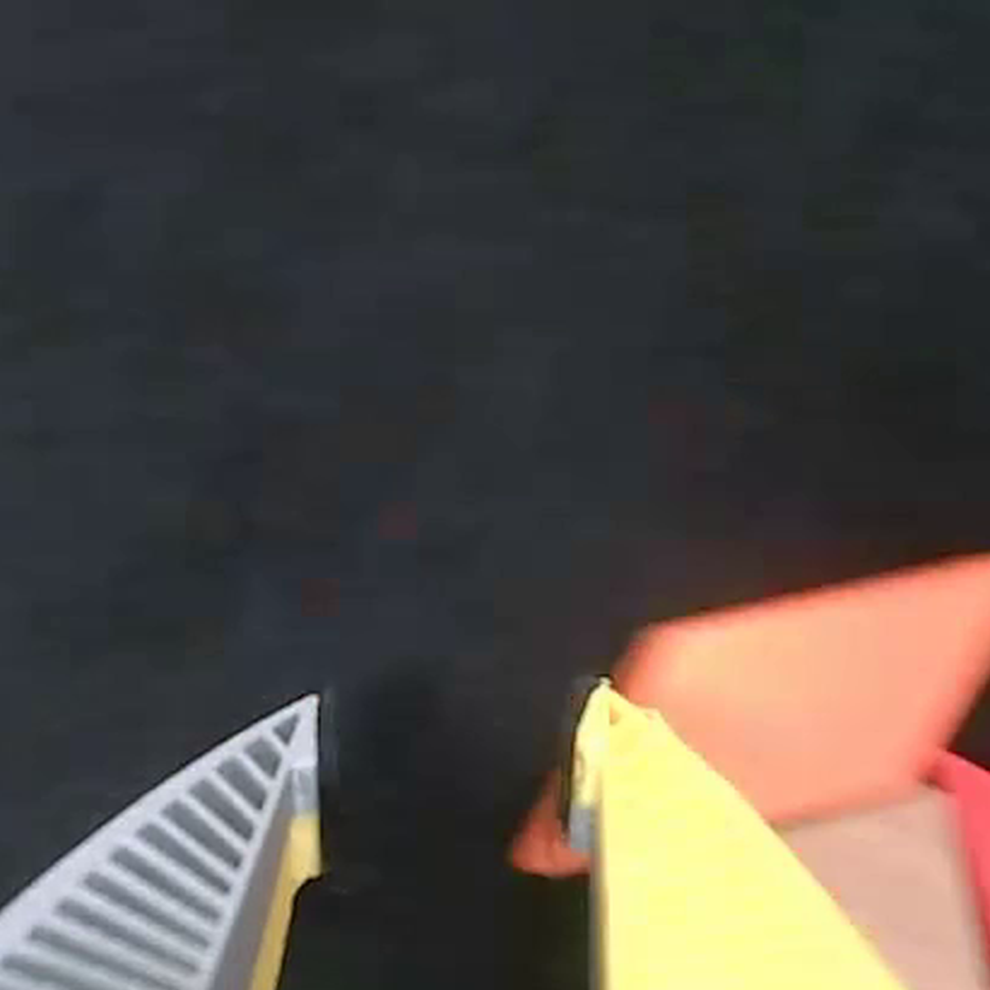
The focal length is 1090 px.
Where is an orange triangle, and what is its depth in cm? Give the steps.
Pixel: (820, 697)
Edge pixels: (822, 588), (869, 802)
Size in the image = sqrt((869 - 822)^2 + (802 - 588)^2) = 219 px
True size ≈ 2.7 cm
Distance = focal length * true size / size in the image = 1090 * 2.7 / 219 = 13.4 cm
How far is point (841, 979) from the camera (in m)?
0.085
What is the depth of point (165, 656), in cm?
13.3
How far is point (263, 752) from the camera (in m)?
0.118
